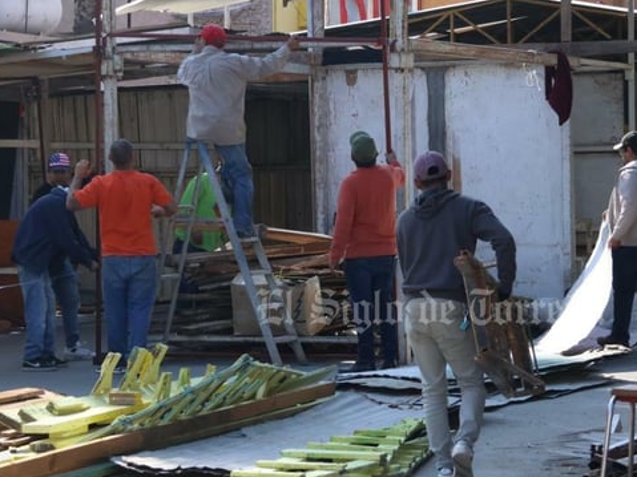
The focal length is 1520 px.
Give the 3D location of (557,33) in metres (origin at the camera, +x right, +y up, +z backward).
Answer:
(3.05, 2.61, -19.30)

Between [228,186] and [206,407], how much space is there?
3.75 m

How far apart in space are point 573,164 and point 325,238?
368 cm

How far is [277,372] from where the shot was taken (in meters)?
10.8

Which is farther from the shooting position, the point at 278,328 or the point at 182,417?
the point at 278,328

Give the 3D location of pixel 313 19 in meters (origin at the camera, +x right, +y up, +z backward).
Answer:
(-0.05, 2.22, -15.36)

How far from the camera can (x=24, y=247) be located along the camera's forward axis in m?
13.4

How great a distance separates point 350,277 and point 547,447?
11.5 ft

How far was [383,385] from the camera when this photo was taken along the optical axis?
36.9 ft

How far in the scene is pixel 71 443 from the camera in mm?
9194

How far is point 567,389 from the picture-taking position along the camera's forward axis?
1160 cm

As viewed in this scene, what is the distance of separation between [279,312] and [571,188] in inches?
153

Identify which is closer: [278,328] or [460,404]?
[460,404]

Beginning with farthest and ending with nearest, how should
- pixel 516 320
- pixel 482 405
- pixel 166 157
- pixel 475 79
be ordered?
pixel 166 157
pixel 475 79
pixel 516 320
pixel 482 405

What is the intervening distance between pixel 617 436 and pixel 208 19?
1091 inches

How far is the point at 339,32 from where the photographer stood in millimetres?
19333

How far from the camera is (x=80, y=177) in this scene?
1312cm

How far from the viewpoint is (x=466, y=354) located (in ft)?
27.8

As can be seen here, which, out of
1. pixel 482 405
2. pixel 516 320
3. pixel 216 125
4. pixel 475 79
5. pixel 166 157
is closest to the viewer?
pixel 482 405

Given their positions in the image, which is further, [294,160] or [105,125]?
[294,160]

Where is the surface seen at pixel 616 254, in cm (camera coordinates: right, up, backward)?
(267, -14, -1359)

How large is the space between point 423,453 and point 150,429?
1691 millimetres

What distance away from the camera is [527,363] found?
33.8 feet
